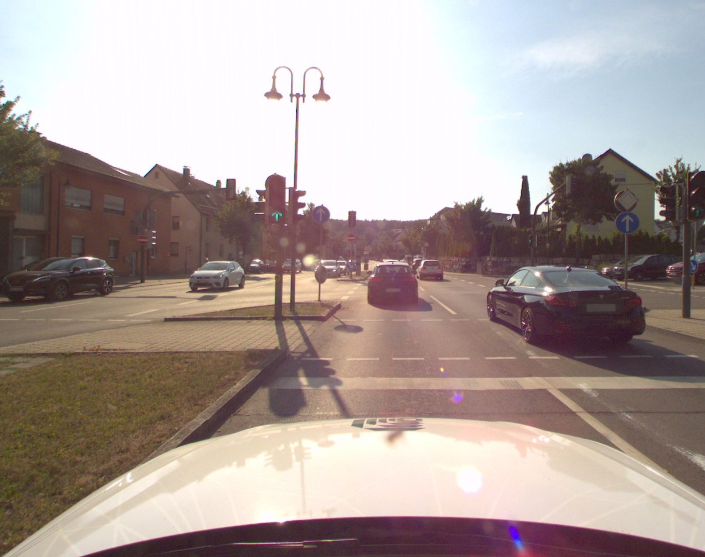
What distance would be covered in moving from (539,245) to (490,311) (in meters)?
27.8

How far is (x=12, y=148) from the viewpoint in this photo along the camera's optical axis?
17.1 metres

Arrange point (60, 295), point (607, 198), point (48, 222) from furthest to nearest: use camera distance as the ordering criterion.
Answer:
1. point (607, 198)
2. point (48, 222)
3. point (60, 295)

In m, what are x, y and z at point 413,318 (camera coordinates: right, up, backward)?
(1.59, -0.98, -11.00)

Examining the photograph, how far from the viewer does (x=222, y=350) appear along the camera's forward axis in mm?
6850

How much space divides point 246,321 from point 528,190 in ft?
198

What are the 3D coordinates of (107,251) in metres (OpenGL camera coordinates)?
(-16.86, 1.94, -31.39)

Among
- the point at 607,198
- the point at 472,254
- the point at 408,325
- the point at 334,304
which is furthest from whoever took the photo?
the point at 472,254

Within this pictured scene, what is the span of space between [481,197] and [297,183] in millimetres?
32904

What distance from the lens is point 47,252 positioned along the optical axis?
26182mm

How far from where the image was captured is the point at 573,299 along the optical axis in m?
6.43

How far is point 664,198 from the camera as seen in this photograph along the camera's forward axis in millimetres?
10305

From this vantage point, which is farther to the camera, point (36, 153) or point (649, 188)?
point (649, 188)

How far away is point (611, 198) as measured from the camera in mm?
32205

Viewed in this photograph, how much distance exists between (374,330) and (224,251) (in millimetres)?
43593

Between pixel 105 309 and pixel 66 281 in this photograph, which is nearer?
pixel 105 309

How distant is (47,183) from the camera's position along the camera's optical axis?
25.9 metres

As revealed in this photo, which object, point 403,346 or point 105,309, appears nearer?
point 403,346

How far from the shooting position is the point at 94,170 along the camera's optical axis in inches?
1147

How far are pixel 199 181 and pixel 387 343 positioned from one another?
5050 cm

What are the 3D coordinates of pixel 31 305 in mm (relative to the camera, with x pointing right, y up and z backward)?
(-10729, -853, -15487)

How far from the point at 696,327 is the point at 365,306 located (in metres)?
8.58

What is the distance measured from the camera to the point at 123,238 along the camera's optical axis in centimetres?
3301
